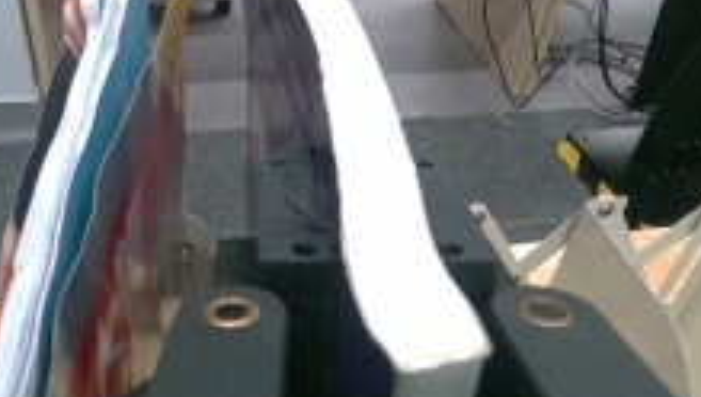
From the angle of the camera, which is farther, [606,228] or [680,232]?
[680,232]

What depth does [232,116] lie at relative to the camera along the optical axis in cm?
165.5

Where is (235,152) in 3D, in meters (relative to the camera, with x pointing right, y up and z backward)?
(-0.264, 0.106, -1.555)

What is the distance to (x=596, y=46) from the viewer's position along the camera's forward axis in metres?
2.042

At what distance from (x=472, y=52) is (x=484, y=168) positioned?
1.641ft

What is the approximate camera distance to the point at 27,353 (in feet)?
0.271

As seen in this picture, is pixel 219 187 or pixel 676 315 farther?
pixel 219 187

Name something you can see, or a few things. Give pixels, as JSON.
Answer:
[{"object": "standing book", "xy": [347, 180]}]

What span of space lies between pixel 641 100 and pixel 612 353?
1.692m

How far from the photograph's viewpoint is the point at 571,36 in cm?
201.4

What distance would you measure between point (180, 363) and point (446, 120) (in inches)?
68.07

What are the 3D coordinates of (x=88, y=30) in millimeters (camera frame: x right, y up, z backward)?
(-66, 42, -166)

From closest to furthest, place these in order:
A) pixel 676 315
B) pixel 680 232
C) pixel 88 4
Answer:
pixel 88 4 → pixel 680 232 → pixel 676 315

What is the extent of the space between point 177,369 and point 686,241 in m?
0.396

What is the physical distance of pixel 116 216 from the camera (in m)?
0.138

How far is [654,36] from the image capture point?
1522 mm

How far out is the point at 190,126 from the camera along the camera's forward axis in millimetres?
1607

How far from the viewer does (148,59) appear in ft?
0.551
